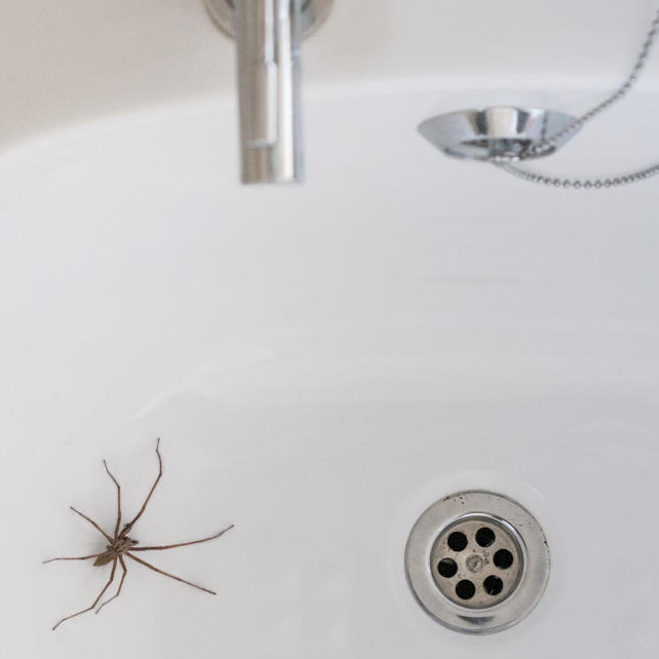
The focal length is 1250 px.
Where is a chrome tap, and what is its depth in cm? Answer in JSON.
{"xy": [268, 10], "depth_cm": 42.0}
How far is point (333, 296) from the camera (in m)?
0.627
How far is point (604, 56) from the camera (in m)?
0.485
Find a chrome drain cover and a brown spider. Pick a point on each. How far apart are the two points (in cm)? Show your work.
Chrome drain cover: at (476, 561), depth ≈ 65.1 cm
Brown spider: at (128, 546), depth ≈ 63.1 cm
Difference in the image plane ≈ 17.8 cm
Depth difference = 65.1 - 63.1 = 2.0 cm
Total distance = √(difference in the image plane² + depth difference²) = √(17.8² + 2.0²) = 17.9 cm
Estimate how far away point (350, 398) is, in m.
0.655
